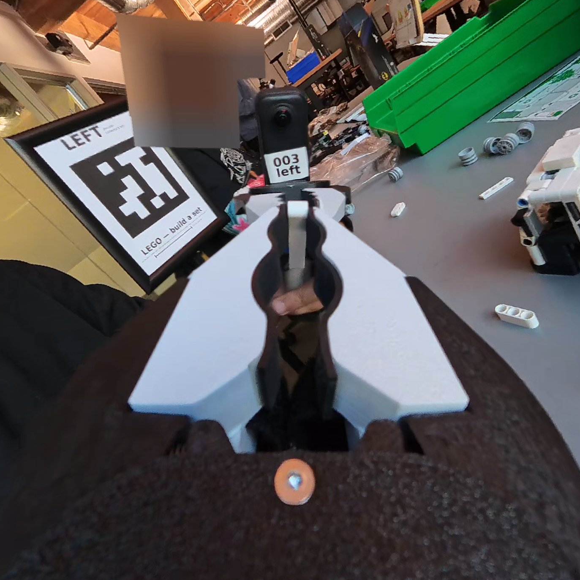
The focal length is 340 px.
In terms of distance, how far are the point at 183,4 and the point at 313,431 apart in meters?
4.761

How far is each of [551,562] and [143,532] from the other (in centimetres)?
5.2

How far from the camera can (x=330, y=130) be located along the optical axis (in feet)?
4.595

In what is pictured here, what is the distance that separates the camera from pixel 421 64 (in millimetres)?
594

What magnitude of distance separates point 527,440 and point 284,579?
4.5 centimetres

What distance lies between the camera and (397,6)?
1031 mm

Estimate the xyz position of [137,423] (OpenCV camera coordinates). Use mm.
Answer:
(-27, 23, 66)

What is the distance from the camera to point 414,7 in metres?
0.896

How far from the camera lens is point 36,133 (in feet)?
1.684

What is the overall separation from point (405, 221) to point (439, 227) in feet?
0.184

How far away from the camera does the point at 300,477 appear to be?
0.056 metres

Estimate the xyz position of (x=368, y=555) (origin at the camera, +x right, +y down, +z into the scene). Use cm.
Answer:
(1.0, 3.3, 4.7)

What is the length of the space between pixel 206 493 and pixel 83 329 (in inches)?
15.73

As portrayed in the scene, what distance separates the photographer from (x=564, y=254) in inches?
7.89

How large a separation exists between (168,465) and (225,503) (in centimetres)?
1.1

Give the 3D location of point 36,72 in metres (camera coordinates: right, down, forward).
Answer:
(-2.183, -1.896, 2.787)

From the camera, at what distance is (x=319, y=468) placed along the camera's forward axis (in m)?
0.055

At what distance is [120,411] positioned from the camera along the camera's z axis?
6.7cm
